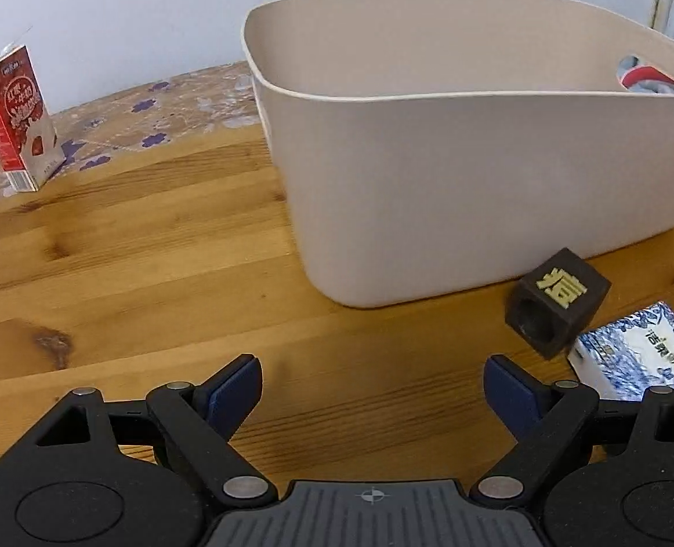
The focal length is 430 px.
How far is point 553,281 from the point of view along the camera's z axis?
17.9cm

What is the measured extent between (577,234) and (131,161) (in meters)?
0.35

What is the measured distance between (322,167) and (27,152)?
0.34 metres

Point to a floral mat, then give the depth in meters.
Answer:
[154,111], 0.412 meters

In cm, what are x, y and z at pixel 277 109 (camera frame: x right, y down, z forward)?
(-2.0, -5.4, 13.4)

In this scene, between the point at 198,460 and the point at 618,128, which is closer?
the point at 198,460

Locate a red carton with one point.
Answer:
(12, 117)

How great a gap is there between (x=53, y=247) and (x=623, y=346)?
1.184 feet

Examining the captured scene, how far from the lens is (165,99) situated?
0.43 metres

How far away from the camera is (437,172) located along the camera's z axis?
5.69 inches

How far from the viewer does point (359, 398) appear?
0.611ft

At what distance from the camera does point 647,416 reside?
2.83 inches

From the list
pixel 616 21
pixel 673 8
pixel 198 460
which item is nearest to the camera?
pixel 198 460

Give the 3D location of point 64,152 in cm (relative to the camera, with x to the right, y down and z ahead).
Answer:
(-28.9, -12.3, 37.7)

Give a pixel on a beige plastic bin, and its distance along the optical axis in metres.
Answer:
(491, 204), 0.162 metres

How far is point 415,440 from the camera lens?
171 mm

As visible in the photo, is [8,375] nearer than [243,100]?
Yes

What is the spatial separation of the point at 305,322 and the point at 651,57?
314mm

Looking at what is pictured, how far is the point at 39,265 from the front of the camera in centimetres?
26.0

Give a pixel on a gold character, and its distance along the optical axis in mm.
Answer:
[563,285], 177 mm

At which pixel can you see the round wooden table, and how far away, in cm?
[113, 256], 26.0 cm

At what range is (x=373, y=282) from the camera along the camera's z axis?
0.626 ft

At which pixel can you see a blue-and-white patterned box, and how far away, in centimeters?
(642,357), 15.5 centimeters
